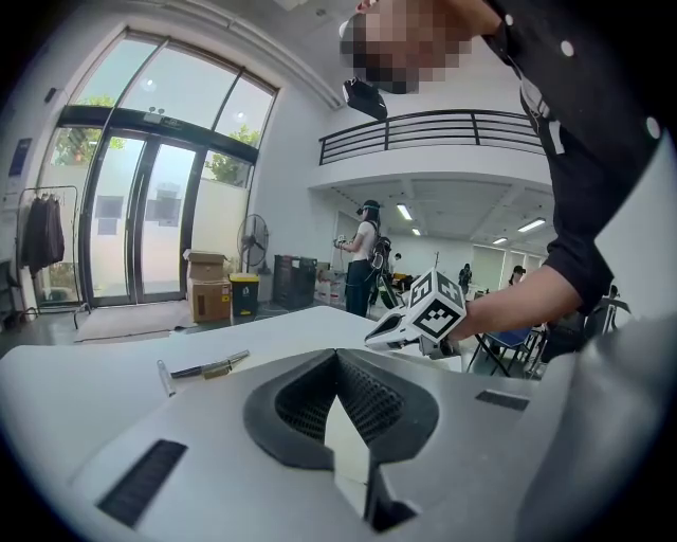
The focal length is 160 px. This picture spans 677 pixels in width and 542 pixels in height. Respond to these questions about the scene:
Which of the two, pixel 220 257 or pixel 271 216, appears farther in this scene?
pixel 271 216

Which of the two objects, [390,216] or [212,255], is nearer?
[212,255]

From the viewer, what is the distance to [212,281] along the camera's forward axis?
173.7 centimetres

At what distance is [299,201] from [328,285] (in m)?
1.823

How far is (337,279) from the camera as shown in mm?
3383

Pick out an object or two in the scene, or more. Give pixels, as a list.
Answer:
- pen (164, 378)

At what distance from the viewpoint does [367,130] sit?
2.572m

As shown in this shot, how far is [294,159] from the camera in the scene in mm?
2716

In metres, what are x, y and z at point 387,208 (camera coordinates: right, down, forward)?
(1.627, -1.997, 4.696)

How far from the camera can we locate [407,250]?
5128mm

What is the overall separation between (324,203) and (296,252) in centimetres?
134.7

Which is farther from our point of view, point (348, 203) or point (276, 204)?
point (348, 203)

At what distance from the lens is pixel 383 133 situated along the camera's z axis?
243.6 cm

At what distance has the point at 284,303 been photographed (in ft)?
8.701

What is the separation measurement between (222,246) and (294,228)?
139.7cm

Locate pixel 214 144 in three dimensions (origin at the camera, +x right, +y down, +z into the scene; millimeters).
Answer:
(-1874, -1964, 1713)

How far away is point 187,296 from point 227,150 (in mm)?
2349

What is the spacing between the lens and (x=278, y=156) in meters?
2.451
